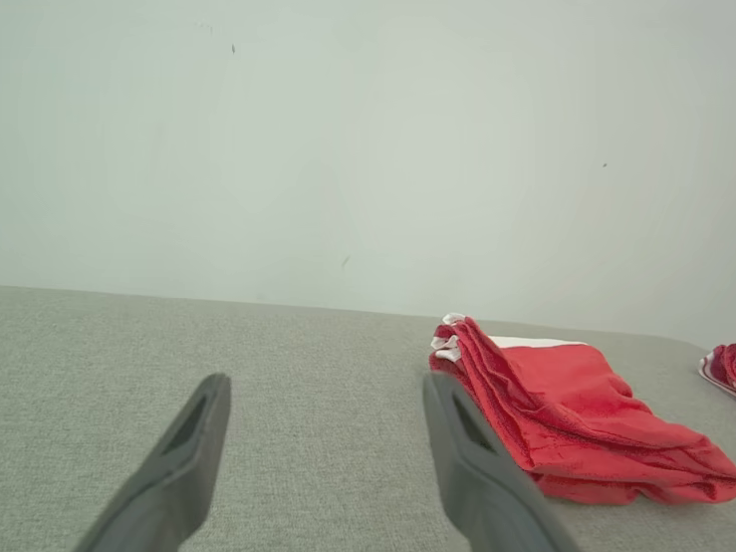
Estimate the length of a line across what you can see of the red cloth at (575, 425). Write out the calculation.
True size ≈ 16.7 cm
Edge pixels: (451, 325), (672, 503)
Apparent size = √((672 − 451)² + (503 − 325)²) = 284 px
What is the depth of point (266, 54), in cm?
58.4
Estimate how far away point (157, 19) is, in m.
0.551
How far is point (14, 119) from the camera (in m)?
0.568
